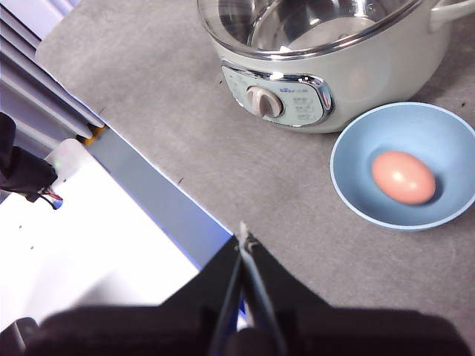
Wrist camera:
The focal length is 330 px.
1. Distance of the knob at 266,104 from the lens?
32.4 cm from the camera.
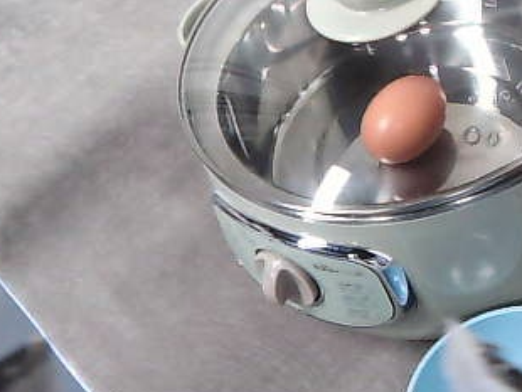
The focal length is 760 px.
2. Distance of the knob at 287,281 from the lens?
38.5 cm from the camera.
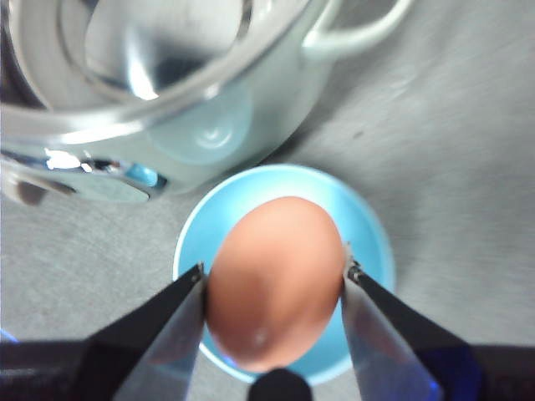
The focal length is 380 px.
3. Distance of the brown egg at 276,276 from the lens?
10.8 cm from the camera.
